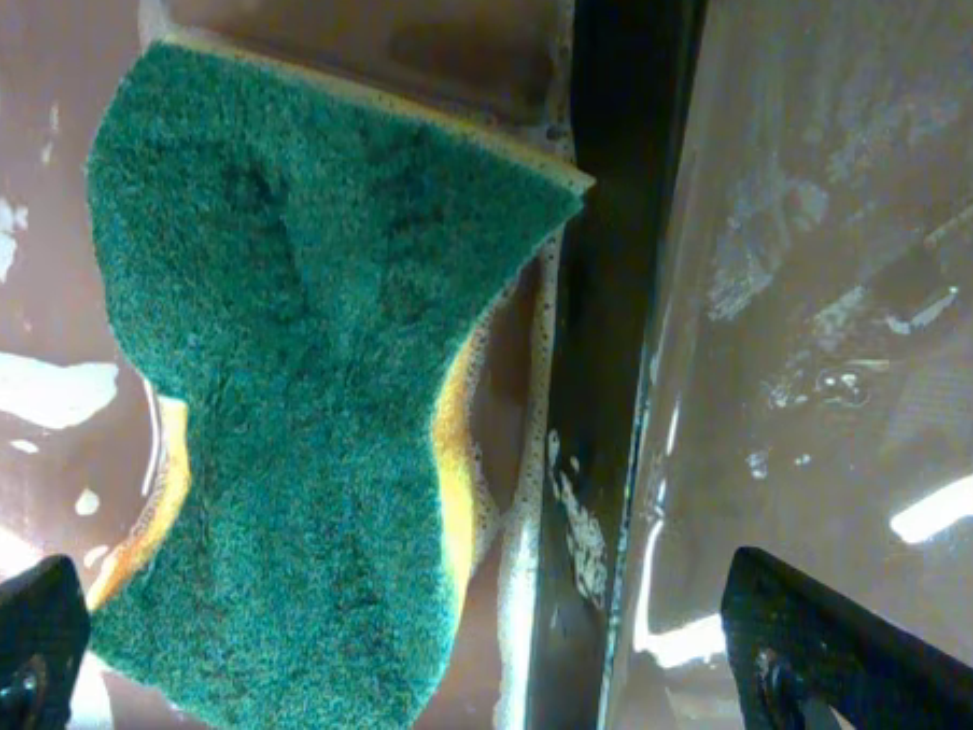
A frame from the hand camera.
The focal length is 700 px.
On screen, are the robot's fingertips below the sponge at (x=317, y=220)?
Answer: yes
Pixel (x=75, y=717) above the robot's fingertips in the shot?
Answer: no
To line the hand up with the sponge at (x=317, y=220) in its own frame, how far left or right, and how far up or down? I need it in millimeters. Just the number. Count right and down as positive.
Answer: -12, -45
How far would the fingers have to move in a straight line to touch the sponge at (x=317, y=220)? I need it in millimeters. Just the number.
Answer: 52
